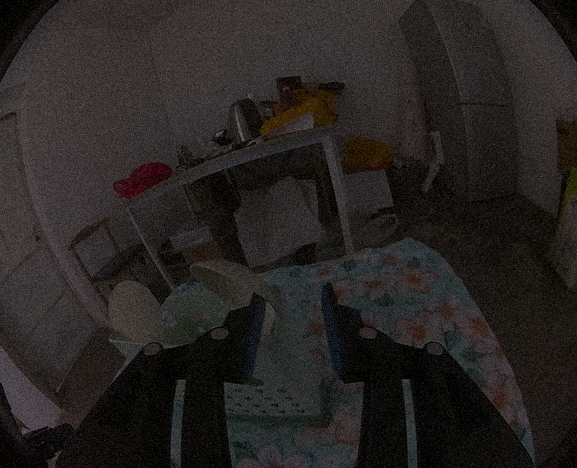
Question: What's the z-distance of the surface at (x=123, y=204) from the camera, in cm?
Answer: about 95.2 centimetres

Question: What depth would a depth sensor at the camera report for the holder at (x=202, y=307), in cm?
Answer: about 18.7 centimetres

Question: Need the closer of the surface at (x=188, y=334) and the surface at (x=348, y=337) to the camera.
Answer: the surface at (x=348, y=337)

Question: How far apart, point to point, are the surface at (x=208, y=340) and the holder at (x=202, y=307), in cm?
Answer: about 12.9 centimetres

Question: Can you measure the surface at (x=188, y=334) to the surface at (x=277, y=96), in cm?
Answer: about 198.0 centimetres

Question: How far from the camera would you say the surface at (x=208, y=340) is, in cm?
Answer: about 7.2 centimetres

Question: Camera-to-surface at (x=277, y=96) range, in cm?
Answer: about 168.5 centimetres

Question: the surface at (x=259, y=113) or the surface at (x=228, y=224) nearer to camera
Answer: the surface at (x=259, y=113)

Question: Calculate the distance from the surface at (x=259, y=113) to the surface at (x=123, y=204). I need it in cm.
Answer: about 85.0 centimetres

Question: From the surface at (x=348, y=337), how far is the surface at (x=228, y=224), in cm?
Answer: about 128.9 centimetres

